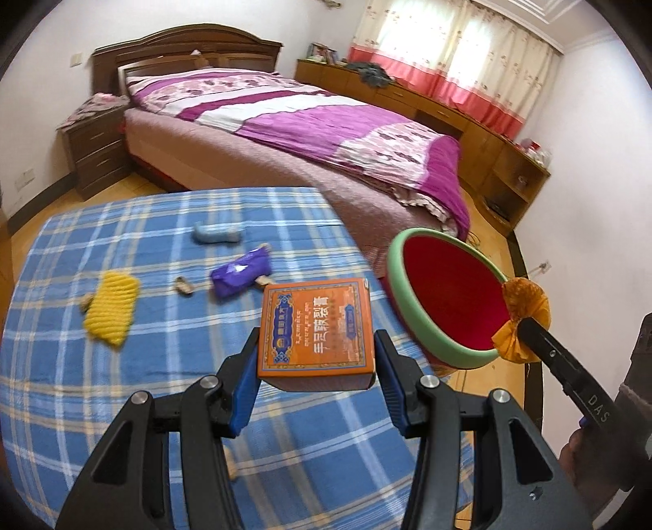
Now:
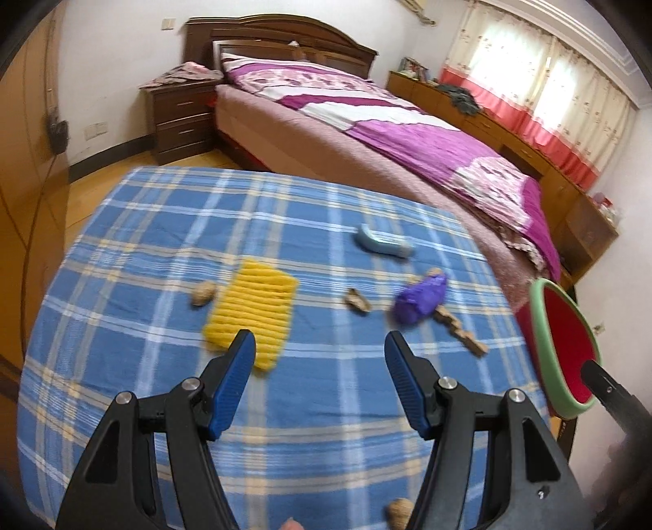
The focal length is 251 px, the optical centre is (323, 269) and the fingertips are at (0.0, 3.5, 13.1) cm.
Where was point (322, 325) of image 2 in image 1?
[158, 309]
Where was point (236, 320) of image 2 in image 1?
[99, 314]
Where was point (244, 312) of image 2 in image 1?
[104, 308]
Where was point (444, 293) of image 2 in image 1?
[269, 264]
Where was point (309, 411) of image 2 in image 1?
[147, 372]
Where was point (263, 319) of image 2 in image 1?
[115, 310]
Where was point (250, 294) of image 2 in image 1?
[108, 296]
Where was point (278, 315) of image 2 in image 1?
[124, 306]
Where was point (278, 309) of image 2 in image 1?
[125, 302]
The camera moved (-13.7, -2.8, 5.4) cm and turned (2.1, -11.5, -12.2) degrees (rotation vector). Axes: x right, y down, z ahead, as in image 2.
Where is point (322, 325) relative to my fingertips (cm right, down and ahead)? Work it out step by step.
Same point in image 1: (158, 309)
Lens distortion: too large to triangulate
Estimated depth ≈ 20.4 cm
Right of the camera = (x - centre x) * depth / focal length = (322 - 323) * 20.4 / 251 = -0.1 cm
Down from the camera = (y - centre y) * depth / focal length = (325 - 269) * 20.4 / 251 = 4.6 cm
Offset = (right, down, depth) - fingertips = (-0.1, 4.6, 20.4) - (0.0, 3.5, 13.1) = (-0.1, 1.1, 7.3) cm
Between the fingers? no
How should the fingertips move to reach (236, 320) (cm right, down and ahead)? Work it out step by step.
Same point in image 1: (99, 314)
Lens distortion: too large to triangulate
Estimated depth ≈ 16.8 cm
Right of the camera ≈ -6.2 cm
Down from the camera ≈ 3.6 cm
Offset = (right, down, depth) - fingertips = (-6.2, 3.6, 16.8) - (0.0, 3.5, 13.1) = (-6.2, 0.1, 3.7) cm
Between the fingers? no
